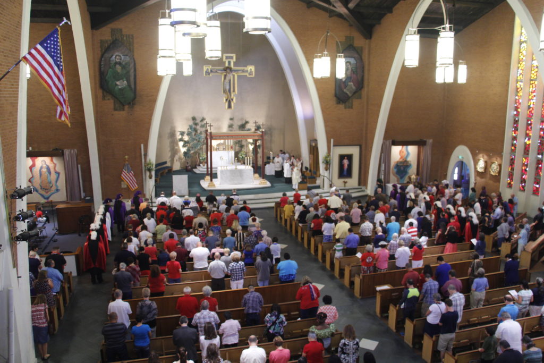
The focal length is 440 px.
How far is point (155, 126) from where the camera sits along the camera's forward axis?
1689 centimetres

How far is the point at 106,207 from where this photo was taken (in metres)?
12.6

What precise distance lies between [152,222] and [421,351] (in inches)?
277

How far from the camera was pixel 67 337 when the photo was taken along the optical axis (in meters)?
8.00

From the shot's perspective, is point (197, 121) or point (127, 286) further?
point (197, 121)

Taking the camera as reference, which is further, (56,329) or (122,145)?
(122,145)

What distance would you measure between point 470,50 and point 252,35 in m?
11.4

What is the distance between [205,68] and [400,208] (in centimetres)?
876

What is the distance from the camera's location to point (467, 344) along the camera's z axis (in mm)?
7039

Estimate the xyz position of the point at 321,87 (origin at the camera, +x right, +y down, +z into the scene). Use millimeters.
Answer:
(2061, -3944, 18594)

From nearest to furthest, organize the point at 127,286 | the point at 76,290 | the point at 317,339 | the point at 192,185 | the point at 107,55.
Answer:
1. the point at 317,339
2. the point at 127,286
3. the point at 76,290
4. the point at 107,55
5. the point at 192,185

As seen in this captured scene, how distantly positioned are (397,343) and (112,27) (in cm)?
1397

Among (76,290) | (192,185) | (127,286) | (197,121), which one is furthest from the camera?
(197,121)

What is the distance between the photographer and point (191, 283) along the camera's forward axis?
8.54 metres

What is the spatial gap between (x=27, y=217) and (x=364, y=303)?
21.2ft

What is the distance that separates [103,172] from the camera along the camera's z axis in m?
16.7

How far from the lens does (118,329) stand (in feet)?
20.7

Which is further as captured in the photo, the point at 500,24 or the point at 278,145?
the point at 278,145

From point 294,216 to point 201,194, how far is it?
5.82 m

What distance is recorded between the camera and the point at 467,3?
16.1m

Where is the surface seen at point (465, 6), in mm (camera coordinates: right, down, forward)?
(7160, -6500, 16438)

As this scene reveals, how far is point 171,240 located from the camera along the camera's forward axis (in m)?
9.46

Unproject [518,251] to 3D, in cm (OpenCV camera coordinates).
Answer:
(630, 180, 1135)
